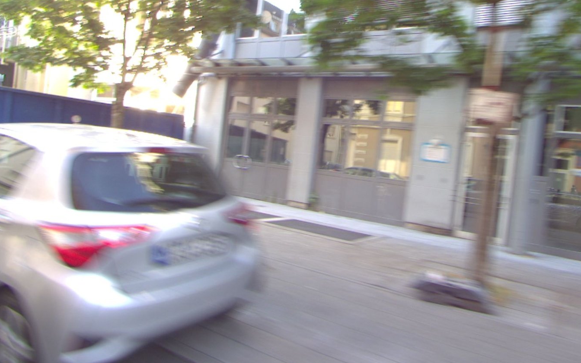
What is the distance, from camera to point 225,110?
1335cm

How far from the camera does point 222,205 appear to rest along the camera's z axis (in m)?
3.14

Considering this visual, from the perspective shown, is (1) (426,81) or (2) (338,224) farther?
(2) (338,224)

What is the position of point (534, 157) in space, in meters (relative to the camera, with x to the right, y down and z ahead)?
(4.56, -0.43, 7.59)

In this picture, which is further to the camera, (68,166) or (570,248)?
(570,248)

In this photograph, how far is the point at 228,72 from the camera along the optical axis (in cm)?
1169

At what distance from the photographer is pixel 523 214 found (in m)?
7.69

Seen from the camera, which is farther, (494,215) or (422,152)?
(422,152)

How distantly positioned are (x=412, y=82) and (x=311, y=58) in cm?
125

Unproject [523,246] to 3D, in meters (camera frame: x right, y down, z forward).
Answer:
(4.37, 1.18, 7.68)

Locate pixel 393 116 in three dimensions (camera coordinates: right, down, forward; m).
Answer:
(3.81, -2.32, 15.35)

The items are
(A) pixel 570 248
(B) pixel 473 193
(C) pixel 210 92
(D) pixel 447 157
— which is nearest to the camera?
(A) pixel 570 248

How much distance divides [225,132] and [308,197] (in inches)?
146

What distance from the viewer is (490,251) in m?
5.09

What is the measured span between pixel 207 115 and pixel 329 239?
7.53m

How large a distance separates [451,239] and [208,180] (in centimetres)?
710

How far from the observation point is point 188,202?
294 cm

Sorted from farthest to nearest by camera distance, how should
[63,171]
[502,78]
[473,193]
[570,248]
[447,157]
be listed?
1. [473,193]
2. [447,157]
3. [570,248]
4. [502,78]
5. [63,171]

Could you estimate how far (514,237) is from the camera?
7785 mm

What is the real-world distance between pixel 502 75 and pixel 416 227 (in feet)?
17.6

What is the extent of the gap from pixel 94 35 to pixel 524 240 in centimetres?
941

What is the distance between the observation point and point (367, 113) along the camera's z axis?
52.4 ft

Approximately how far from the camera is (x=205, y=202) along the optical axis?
307 cm
